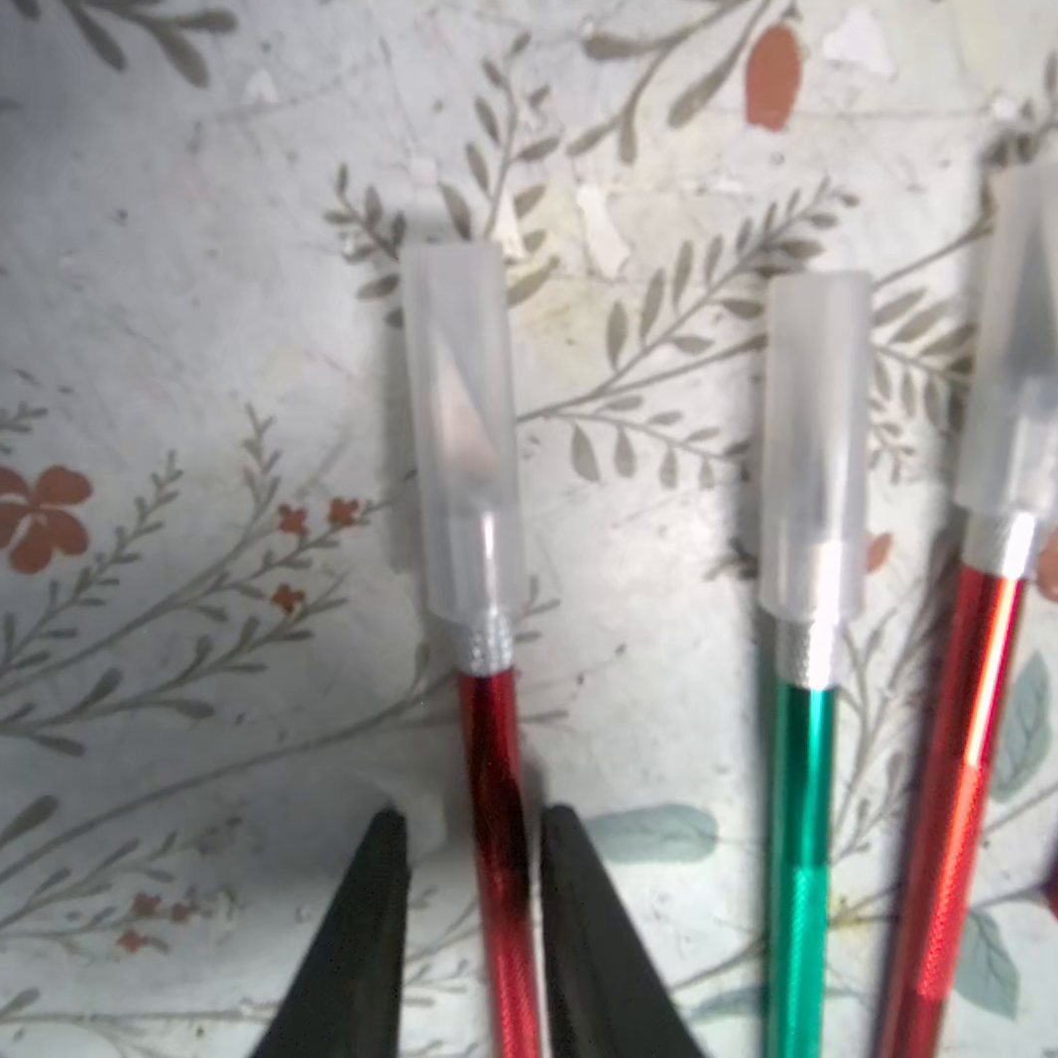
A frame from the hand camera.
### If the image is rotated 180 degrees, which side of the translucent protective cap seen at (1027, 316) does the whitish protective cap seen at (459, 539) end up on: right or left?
right

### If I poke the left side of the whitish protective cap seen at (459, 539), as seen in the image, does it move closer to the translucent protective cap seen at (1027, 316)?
yes

